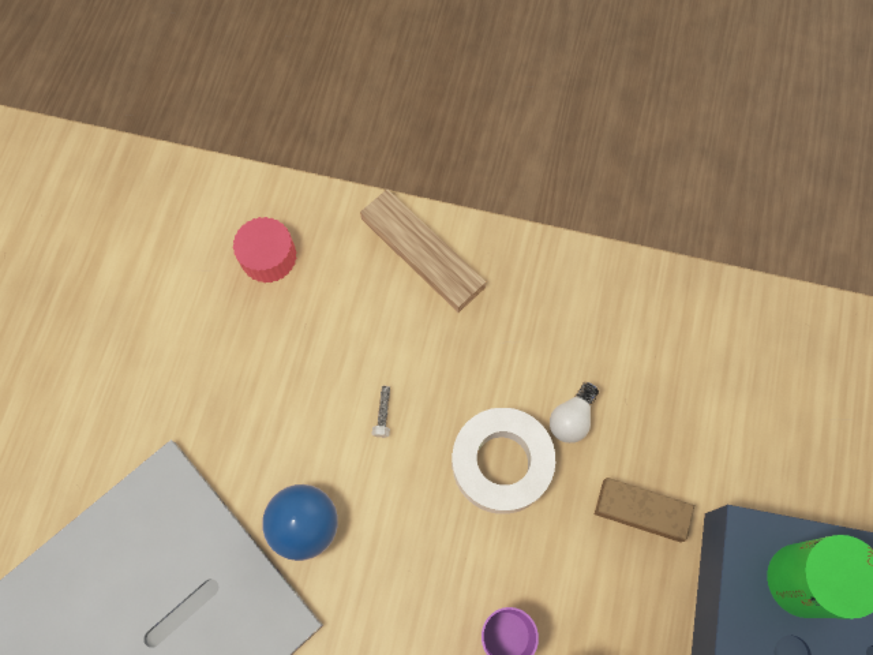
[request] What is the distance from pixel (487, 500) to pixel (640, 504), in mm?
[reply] 89
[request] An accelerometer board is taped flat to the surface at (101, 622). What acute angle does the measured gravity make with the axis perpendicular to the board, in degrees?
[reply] 0
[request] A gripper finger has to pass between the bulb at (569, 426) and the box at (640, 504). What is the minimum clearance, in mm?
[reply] 26
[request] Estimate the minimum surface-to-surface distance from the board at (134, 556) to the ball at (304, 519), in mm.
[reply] 9
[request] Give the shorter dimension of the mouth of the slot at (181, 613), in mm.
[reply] 10
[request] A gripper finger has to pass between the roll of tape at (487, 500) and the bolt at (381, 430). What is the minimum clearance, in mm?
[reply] 40
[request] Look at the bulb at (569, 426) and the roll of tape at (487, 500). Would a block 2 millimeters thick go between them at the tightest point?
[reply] yes
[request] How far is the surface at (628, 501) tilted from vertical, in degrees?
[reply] 90
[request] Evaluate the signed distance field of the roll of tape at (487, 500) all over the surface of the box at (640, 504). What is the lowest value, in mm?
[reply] 31
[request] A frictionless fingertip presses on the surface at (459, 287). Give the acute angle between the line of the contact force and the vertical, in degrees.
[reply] 0
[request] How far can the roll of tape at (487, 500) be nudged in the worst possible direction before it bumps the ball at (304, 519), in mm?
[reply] 72
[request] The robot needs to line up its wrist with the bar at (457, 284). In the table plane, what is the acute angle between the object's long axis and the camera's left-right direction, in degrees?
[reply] 46
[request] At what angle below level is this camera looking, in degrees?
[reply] 72
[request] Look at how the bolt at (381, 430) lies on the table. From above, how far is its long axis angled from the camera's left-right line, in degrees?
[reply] 85
